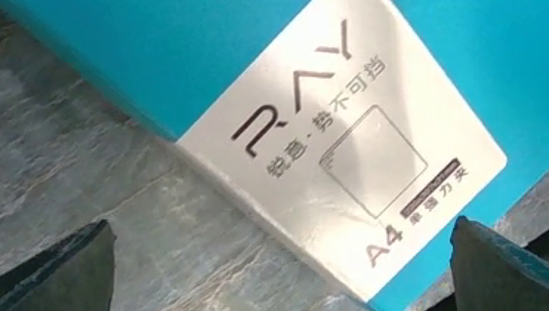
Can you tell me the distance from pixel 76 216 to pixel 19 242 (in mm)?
15

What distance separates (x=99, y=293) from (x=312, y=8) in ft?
0.254

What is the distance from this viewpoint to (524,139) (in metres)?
0.182

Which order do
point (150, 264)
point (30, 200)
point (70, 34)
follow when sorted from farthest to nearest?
1. point (150, 264)
2. point (30, 200)
3. point (70, 34)

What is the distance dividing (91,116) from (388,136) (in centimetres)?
7.5

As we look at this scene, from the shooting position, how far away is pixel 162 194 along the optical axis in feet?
0.582

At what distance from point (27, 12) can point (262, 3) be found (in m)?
0.047

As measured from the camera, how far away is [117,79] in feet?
0.438

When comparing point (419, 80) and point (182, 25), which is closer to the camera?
point (182, 25)

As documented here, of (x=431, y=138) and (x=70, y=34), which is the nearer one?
(x=70, y=34)

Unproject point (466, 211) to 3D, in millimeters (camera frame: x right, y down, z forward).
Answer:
(56, 16, 184)

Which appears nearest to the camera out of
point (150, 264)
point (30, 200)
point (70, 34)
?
point (70, 34)

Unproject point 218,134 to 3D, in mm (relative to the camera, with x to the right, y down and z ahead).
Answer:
(-13, -5, 146)

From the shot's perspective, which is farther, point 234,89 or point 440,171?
point 440,171

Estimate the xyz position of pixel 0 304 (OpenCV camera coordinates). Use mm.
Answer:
(-41, 22, 96)

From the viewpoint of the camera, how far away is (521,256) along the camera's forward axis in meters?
0.117

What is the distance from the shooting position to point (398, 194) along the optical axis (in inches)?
6.76

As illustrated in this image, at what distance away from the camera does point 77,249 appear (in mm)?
124

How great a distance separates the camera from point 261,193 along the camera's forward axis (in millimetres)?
156

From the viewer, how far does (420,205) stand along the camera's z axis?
176 millimetres

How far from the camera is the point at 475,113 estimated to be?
0.171m

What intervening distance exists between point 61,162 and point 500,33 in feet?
0.382
